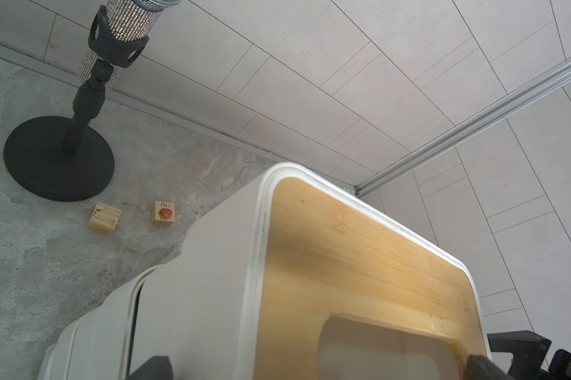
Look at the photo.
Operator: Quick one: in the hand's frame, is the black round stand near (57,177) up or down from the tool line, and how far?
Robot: Down: 72 mm.
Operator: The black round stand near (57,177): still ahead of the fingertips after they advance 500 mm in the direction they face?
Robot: No.
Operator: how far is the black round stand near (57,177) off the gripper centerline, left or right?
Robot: Left: 326 mm.
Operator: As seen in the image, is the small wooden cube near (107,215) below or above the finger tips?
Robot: Above.
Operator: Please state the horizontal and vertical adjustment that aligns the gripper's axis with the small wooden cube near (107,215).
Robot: Left: 280 mm, then down: 124 mm.
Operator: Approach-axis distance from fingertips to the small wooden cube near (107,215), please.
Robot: Approximately 288 mm.
